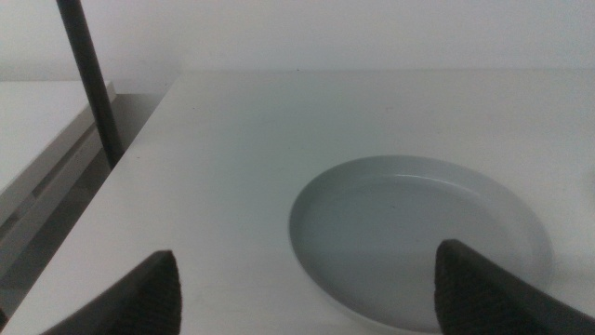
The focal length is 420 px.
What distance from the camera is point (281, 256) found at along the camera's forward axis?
0.311m

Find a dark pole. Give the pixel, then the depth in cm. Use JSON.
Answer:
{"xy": [88, 78], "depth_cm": 40.1}

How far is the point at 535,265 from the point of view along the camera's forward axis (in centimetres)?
28.4

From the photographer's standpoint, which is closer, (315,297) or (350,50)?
(315,297)

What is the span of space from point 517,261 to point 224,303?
0.667ft

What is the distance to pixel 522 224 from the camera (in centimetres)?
31.6

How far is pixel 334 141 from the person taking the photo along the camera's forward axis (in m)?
0.445

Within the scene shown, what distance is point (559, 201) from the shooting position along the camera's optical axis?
35.4 cm

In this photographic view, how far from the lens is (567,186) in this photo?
0.370 m

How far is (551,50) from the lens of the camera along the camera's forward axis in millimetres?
568

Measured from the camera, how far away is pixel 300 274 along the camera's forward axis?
0.972 ft

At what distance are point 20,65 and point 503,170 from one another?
656 mm

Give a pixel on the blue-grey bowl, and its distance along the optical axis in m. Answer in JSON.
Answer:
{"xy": [418, 236], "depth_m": 0.322}

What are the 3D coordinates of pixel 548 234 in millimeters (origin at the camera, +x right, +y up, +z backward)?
(189, -49, -324)

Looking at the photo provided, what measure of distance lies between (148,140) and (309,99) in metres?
0.200

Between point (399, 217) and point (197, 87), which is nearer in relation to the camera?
point (399, 217)

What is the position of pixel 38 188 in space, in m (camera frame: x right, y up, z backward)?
(-0.277, -0.020, -0.444)

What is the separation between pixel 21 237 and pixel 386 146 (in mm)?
370

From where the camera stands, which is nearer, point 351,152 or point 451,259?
point 451,259
